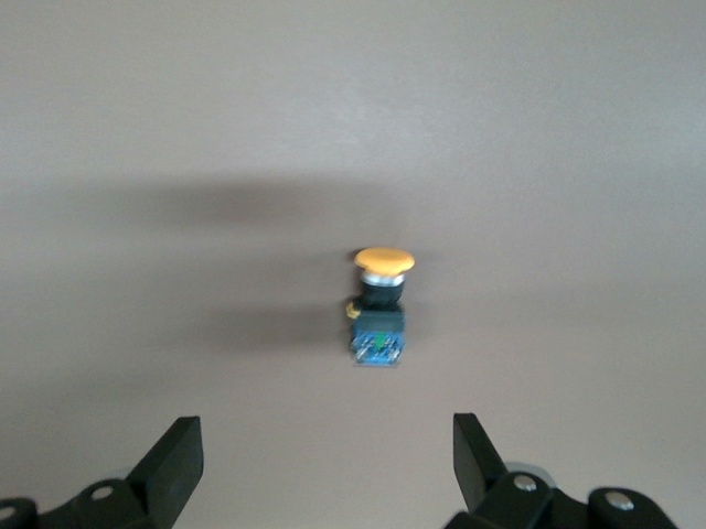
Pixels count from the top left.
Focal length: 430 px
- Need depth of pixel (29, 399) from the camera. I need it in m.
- Looks like 0.307 m.
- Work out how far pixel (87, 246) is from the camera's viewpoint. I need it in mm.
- The camera is 286 mm from pixel (87, 246).
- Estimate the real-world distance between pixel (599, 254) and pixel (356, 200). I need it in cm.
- My estimate is 19.1 cm.
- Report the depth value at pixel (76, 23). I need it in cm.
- 25.4 cm, roughly.
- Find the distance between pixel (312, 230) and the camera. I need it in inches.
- About 11.8 in.
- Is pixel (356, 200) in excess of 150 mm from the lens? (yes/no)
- yes
